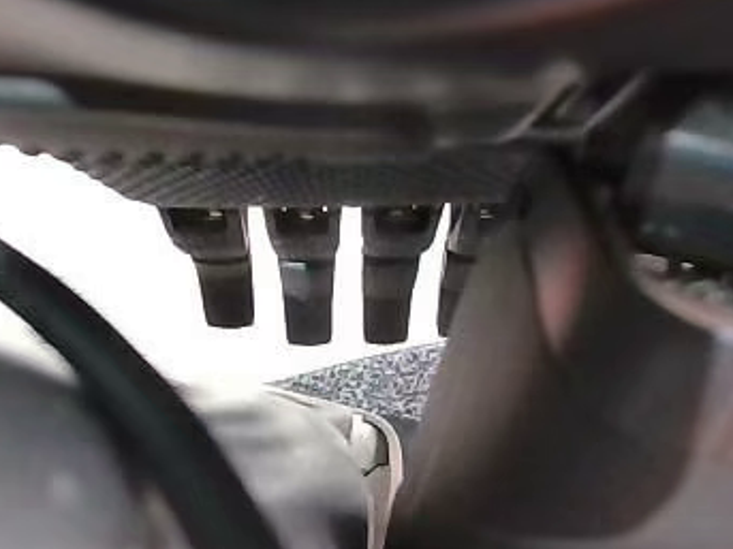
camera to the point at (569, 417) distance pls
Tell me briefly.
60 millimetres or so.

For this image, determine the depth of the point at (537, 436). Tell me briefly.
I'd estimate 62 millimetres.

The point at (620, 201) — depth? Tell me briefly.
Somewhere near 61 millimetres.

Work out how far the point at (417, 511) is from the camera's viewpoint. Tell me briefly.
Its depth is about 77 millimetres.

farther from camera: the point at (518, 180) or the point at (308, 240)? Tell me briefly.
The point at (308, 240).

